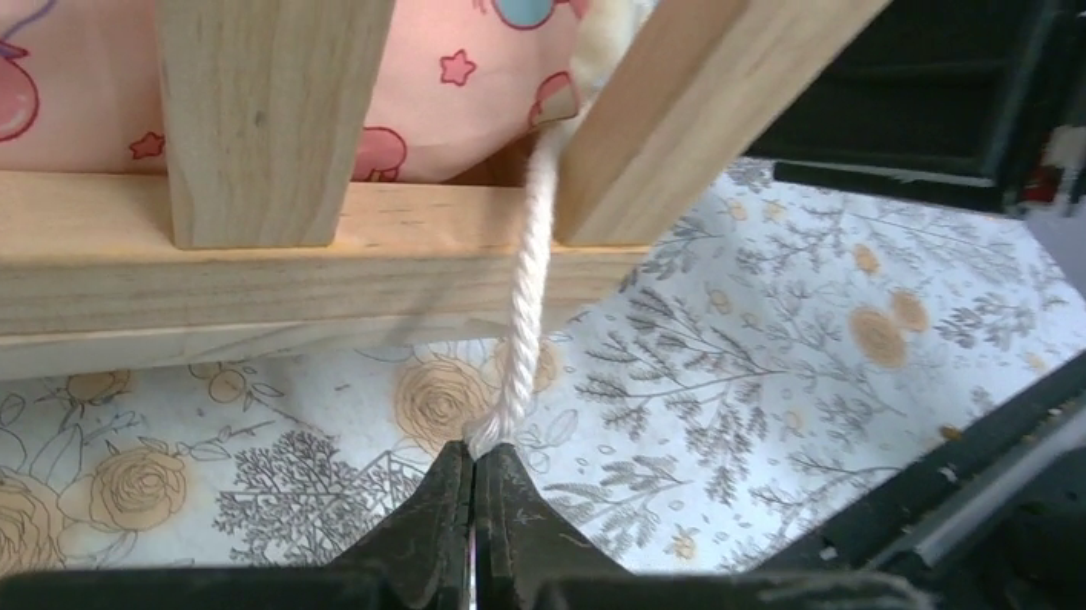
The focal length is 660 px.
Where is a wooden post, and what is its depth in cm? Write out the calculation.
Pixel: (270, 62)
Edge pixels: (166, 124), (362, 124)
Size in pixels = 362 − 166 = 196 px
True size ≈ 2.5 cm
Distance from the camera = focal length × true size ÷ size in pixels = 660 × 2.5 ÷ 196 = 8.4 cm
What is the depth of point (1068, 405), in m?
0.411
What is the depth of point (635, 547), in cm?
25.4
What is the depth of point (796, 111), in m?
0.187
